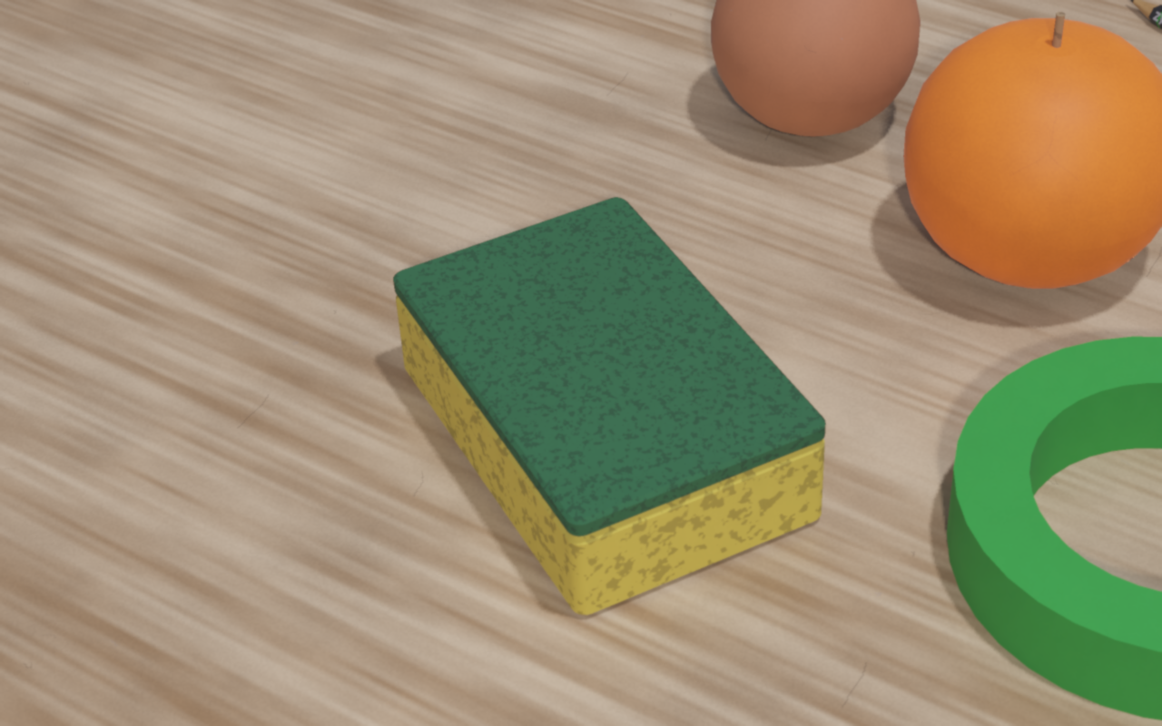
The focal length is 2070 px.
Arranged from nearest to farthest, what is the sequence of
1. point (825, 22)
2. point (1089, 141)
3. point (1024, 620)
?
point (1024, 620) < point (1089, 141) < point (825, 22)

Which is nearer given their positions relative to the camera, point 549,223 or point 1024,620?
point 1024,620

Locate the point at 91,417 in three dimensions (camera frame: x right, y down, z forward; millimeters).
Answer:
(-139, 16, 589)

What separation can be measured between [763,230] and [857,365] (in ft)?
0.224

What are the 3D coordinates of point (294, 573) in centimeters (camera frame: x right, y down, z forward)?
(-7.5, 5.5, 54.0)

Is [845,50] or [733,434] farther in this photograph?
[845,50]

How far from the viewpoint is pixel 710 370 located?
540 millimetres

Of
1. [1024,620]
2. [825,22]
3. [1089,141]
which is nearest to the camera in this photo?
[1024,620]

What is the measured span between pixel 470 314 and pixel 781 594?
113 mm

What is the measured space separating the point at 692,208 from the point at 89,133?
0.207m

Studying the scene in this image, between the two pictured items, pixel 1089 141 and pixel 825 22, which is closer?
pixel 1089 141

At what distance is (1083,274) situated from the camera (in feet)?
1.930

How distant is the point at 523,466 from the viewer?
1.707 feet

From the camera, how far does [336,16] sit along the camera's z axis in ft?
2.445

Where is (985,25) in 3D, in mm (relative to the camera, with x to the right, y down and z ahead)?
(141, -118, 723)

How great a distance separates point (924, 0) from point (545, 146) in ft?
0.515

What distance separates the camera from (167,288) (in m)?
0.632

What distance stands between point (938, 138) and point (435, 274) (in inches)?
5.76

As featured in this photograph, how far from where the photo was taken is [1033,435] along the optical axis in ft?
1.748

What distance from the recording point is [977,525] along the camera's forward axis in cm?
50.9

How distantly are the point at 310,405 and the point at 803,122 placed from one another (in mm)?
182

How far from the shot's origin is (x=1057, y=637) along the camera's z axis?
49.2 cm

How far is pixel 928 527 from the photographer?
1.781 feet
